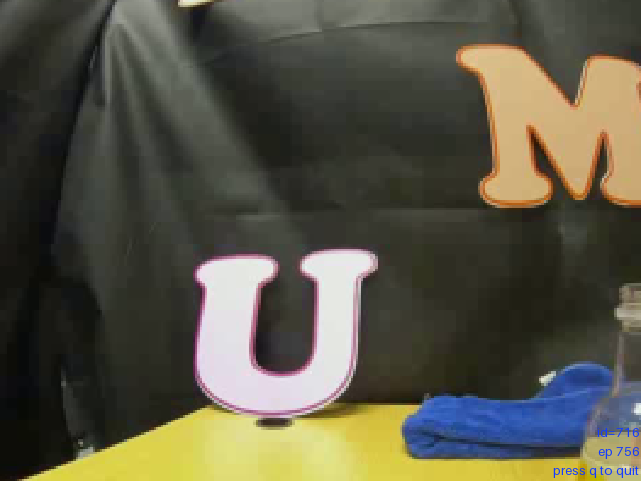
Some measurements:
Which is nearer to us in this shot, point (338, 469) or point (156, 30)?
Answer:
point (338, 469)
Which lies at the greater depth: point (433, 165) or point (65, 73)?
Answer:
point (65, 73)
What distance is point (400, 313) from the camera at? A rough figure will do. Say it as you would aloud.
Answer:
six hundred ninety-nine millimetres
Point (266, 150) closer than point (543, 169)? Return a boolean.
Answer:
false
